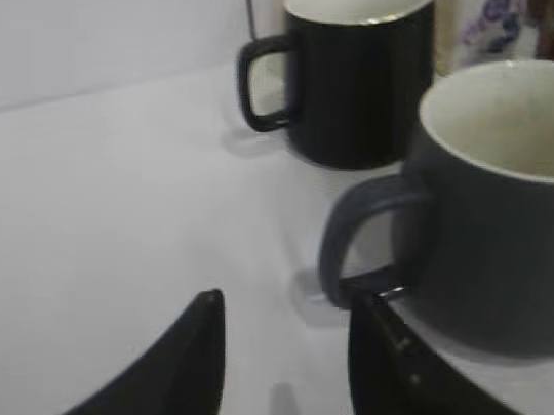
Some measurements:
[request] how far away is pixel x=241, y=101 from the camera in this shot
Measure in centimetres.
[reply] The depth is 28.2 centimetres.
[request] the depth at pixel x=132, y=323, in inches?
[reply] Close to 8.6 inches.
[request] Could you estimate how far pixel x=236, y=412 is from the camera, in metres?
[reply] Close to 0.182 metres.
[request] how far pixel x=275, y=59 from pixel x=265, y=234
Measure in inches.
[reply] Best guess: 8.5 inches.
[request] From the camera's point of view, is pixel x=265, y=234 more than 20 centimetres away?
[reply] Yes
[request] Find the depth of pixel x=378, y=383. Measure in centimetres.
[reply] Estimated at 9.2 centimetres.
